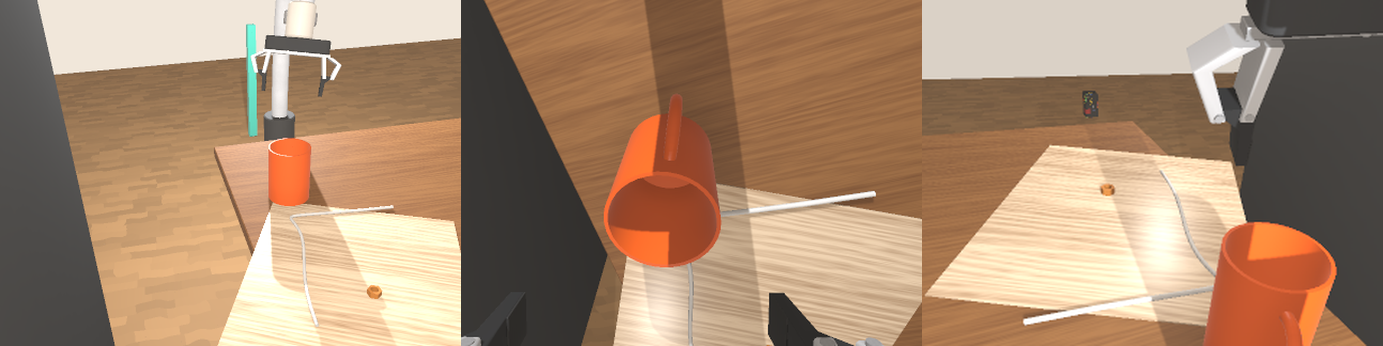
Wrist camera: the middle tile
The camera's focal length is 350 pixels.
Counting only the direction the gripper points, the mug at 664,203 is ahead of the jaw tips by 19 cm.
Relative to my fingers, the mug at 664,203 is on my right.
